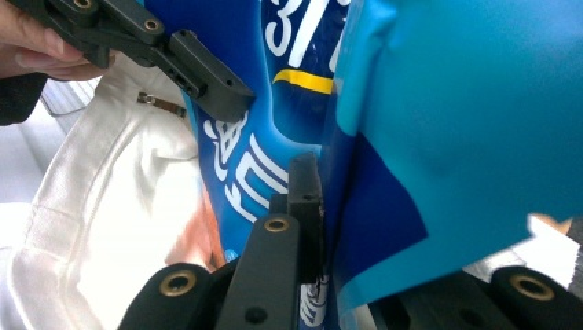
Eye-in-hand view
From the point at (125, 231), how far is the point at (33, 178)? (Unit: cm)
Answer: roughly 17.6 centimeters
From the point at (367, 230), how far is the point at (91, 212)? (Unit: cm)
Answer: roughly 18.7 centimeters
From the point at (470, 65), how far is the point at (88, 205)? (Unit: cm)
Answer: roughly 21.1 centimeters
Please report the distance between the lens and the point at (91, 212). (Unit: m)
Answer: roughly 0.185 meters
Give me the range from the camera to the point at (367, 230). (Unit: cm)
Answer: roughly 6.2 centimeters
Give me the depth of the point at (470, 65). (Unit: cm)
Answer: roughly 4.9 centimeters
